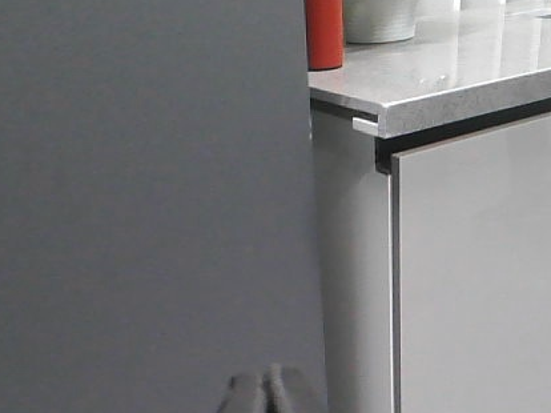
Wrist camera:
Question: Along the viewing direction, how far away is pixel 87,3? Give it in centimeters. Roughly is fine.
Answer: 59

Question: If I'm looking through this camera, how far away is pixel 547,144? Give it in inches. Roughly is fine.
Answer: 41

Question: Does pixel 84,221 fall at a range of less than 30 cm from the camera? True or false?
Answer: false

